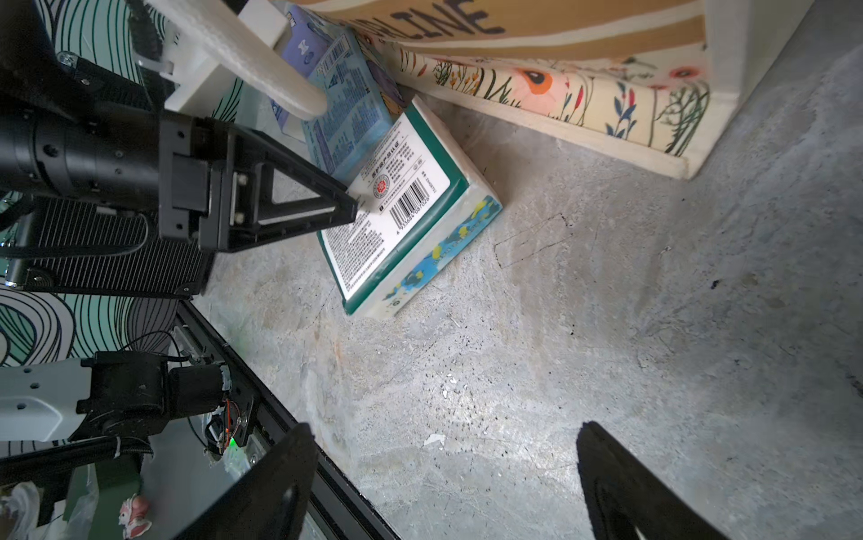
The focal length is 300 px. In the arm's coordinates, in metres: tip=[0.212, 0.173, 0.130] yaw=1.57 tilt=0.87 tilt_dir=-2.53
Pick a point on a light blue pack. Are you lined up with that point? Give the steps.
Light blue pack: pixel (347, 117)
Where the gripper would land if it went straight down: (551, 388)
Gap right in the image ≈ -0.150 m
Gap up in the image ≈ 0.212 m
Image right, in the arm's axes = (cos(yaw), sin(yaw)) = (cos(1.57), sin(1.57)) = (0.001, 1.000)
Image up, in the arm's axes = (-sin(yaw), cos(yaw)) = (-1.000, 0.001)
Move = gap right · image right + gap up · image up = -0.150 · (0.001, 1.000) + 0.212 · (-1.000, 0.001) = (-0.212, -0.150) m
Goal = tip + move = (0.212, 0.173) + (-0.212, -0.150) = (0.000, 0.023) m
Length of the move = √((-0.212)² + (-0.150)²) = 0.260 m
Lined up (within 0.02 m)? 0.260 ≥ 0.02, so no
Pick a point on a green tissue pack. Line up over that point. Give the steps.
Green tissue pack: pixel (402, 219)
Where the gripper would land if it went straight down: (551, 388)
Gap right in the image ≈ -0.079 m
Gap up in the image ≈ 0.106 m
Image right, in the arm's axes = (cos(yaw), sin(yaw)) = (cos(1.57), sin(1.57)) = (0.001, 1.000)
Image up, in the arm's axes = (-sin(yaw), cos(yaw)) = (-1.000, 0.001)
Move = gap right · image right + gap up · image up = -0.079 · (0.001, 1.000) + 0.106 · (-1.000, 0.001) = (-0.106, -0.079) m
Goal = tip + move = (0.212, 0.173) + (-0.106, -0.079) = (0.106, 0.094) m
Length of the move = √((-0.106)² + (-0.079)²) = 0.132 m
Already lined up (within 0.02 m)? 0.132 ≥ 0.02, so no
